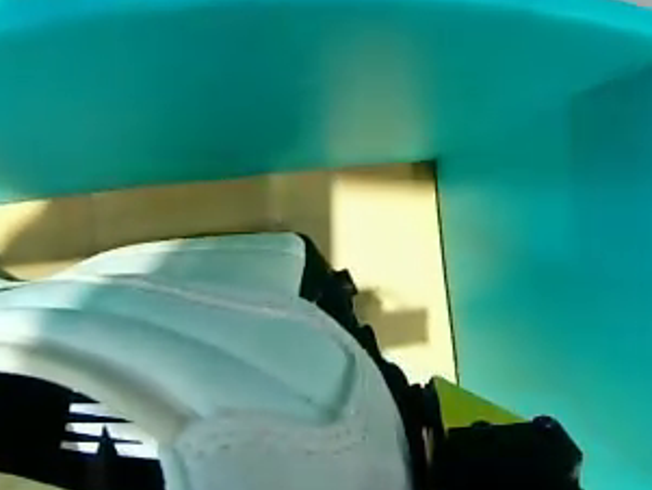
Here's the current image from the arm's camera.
1. Of the two, the surface at (447, 367) and the surface at (237, 44), which is closest to the camera? Reply in plain English.
Of the surface at (447, 367) and the surface at (237, 44), the lower depth value goes to the surface at (237, 44).
2. Which one is less deep in the scene, the surface at (68, 228) or the surface at (258, 102)? Reply in plain English.
Looking at the surface at (68, 228) and the surface at (258, 102), what sits nearer the lens is the surface at (258, 102).
3. Looking at this photo, what's the depth of the surface at (226, 111)? (Unit: centimeters) Reply in plain English.
Seen from the camera, the surface at (226, 111) lies at a depth of 9.6cm.
4. What is the distance between the camera and the surface at (287, 53)? (Unit: centimeters) Reply in plain English.
The camera sees the surface at (287, 53) at a depth of 6.9cm.
5. In this picture, how far from the camera is the surface at (191, 207)? (Unit: centimeters) Reply in plain English.
In camera coordinates, the surface at (191, 207) has a depth of 17.9cm.
6. Estimate the distance that separates the surface at (447, 367) and the surface at (287, 53). (Unit: centimeters) Reply in plain English.
The actual distance between the surface at (447, 367) and the surface at (287, 53) is close to 16.9cm.
